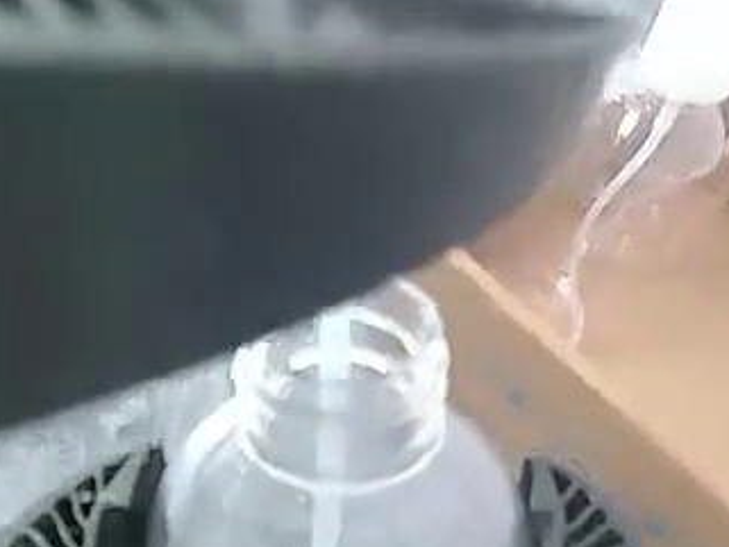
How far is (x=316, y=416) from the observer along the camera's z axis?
9.5cm

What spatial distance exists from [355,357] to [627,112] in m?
0.190

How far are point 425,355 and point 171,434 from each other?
0.198 m

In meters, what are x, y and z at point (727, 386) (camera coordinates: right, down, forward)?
(0.117, 0.037, 0.339)

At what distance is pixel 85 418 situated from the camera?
0.278m

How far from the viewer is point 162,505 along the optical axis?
0.370ft

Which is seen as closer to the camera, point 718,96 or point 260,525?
point 260,525

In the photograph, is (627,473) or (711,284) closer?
(627,473)

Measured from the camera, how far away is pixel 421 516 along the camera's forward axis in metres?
0.102

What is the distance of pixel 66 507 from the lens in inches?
4.26

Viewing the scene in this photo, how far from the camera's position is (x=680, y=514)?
25.9 cm

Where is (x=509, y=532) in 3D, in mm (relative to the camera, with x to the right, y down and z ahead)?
(15, 28, 110)

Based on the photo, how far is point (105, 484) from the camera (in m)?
0.113

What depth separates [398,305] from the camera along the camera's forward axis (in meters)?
0.090

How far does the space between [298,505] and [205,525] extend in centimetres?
1.2

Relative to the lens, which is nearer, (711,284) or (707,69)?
(707,69)

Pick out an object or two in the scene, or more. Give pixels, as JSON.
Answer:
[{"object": "clear bottle", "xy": [334, 520]}]

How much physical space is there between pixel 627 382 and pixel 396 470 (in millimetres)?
245
